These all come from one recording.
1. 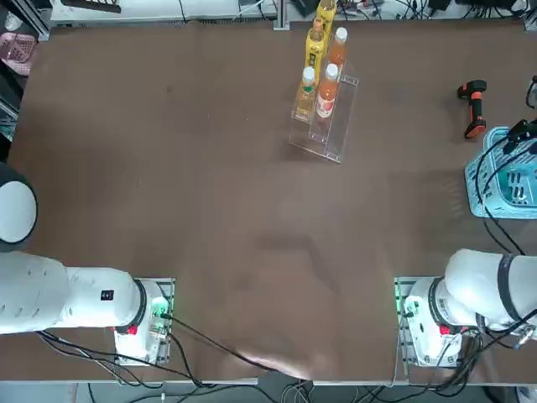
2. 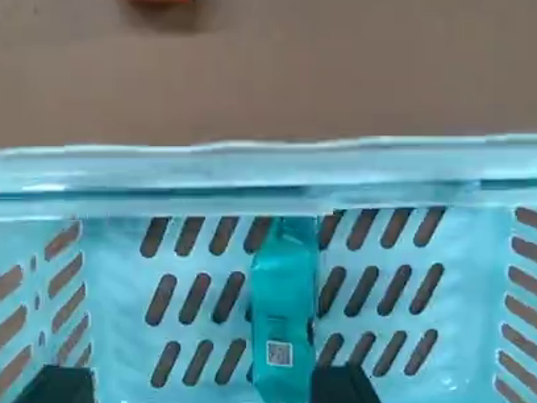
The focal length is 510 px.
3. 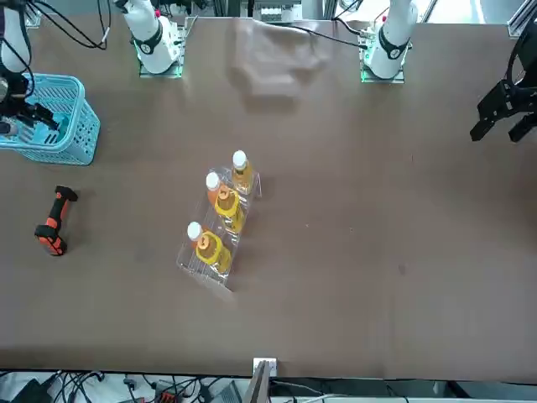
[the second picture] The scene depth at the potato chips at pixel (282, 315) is twenty-nine centimetres.
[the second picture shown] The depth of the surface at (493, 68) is thirty-two centimetres.
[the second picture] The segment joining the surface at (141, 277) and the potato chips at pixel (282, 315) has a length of ten centimetres.
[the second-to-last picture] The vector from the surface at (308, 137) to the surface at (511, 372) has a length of twenty centimetres.
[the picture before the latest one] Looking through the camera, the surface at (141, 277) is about thirty-two centimetres away.
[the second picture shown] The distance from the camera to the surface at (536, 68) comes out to thirty-two centimetres.
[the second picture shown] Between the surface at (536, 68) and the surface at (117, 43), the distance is twenty-five centimetres.
